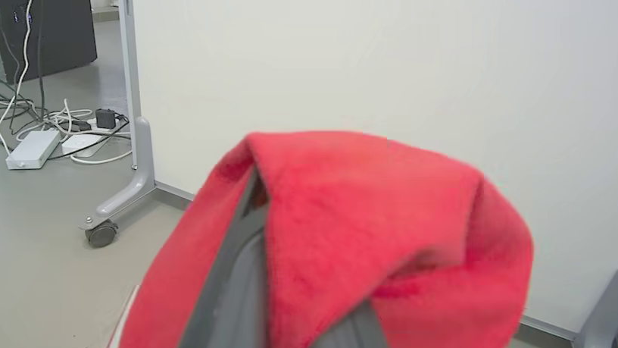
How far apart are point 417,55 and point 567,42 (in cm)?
19.1

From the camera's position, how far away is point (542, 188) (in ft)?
1.899

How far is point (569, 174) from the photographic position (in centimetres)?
55.6

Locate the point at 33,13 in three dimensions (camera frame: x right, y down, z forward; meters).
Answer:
(-1.231, -0.714, 1.504)

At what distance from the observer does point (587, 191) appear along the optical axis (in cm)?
55.8

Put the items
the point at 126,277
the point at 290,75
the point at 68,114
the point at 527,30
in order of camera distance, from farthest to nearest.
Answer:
the point at 68,114 > the point at 126,277 > the point at 290,75 > the point at 527,30

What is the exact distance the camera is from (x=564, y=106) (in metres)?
0.518

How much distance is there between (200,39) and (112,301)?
20.85 inches

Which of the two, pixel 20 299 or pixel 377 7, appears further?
pixel 20 299

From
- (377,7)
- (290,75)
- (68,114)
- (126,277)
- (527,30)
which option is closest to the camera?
(527,30)

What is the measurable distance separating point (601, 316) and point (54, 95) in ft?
6.449

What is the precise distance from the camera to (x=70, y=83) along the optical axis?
67.15 inches

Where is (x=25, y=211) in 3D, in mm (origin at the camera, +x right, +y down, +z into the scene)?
(-709, 97, 881)

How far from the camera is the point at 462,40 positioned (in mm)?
528

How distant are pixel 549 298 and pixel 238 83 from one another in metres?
0.667

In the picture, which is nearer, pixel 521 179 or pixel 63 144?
pixel 521 179

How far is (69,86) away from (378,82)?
167.6 centimetres

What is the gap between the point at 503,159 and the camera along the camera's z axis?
582 millimetres

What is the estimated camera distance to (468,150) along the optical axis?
0.596 meters

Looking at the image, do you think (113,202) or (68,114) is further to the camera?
(68,114)

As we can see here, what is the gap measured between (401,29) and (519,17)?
0.154 meters

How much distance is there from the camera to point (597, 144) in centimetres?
52.5

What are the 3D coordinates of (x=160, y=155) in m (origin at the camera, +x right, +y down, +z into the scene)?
(-0.357, -0.043, 0.870)
